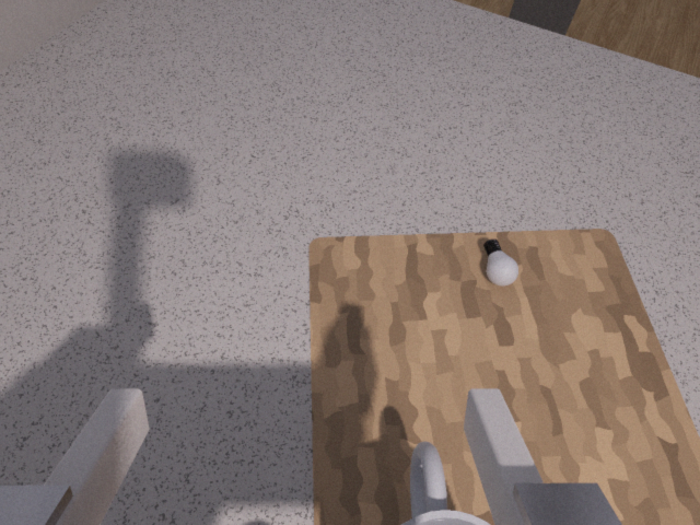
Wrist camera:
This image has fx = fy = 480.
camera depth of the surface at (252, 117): 18.6 inches
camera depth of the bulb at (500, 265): 14.3 inches
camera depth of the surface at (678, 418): 12.9 inches
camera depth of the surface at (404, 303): 14.5 inches
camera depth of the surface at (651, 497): 11.9 inches
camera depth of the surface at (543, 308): 14.6 inches
